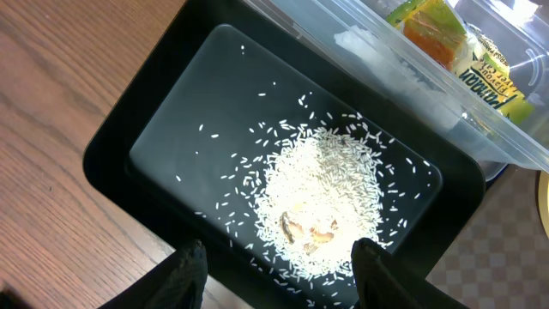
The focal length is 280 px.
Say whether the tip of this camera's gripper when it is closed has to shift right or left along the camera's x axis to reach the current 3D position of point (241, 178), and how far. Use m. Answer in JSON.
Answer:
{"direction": "left", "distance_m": 0.031}

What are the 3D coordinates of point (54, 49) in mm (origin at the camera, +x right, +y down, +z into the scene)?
(-216, -103, 267)

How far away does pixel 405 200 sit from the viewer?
0.795 ft

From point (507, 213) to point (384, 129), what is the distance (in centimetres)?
12.8

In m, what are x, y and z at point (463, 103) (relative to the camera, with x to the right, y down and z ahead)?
(0.107, -0.030, 0.157)

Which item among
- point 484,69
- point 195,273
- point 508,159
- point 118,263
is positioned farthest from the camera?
point 118,263

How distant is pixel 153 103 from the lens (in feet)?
0.814

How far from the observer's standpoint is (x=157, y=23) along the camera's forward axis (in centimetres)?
26.1

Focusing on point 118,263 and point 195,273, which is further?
point 118,263

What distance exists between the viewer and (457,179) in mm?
225

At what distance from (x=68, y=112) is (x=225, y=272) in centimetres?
21.4

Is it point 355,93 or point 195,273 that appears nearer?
point 195,273

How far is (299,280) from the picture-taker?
0.813 ft

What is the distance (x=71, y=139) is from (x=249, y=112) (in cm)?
17.5

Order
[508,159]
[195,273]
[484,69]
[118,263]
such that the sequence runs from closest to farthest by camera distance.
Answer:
1. [195,273]
2. [508,159]
3. [484,69]
4. [118,263]

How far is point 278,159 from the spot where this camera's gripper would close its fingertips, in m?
0.155

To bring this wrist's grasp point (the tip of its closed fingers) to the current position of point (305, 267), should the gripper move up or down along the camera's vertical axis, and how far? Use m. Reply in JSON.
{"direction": "down", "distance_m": 0.066}

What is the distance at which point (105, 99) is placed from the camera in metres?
0.263

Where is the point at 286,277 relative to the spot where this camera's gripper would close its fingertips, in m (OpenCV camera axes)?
(0.009, 0.076, 0.153)

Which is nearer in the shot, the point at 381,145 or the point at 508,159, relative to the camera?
the point at 508,159

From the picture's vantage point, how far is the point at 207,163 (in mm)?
253

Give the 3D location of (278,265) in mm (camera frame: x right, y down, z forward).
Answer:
(2, 99, 249)

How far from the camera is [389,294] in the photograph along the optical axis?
0.219ft

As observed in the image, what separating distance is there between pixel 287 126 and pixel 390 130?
3.49 inches

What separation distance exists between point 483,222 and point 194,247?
25.8cm

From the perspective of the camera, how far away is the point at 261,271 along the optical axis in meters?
0.249

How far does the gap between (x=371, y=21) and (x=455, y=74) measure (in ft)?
0.414
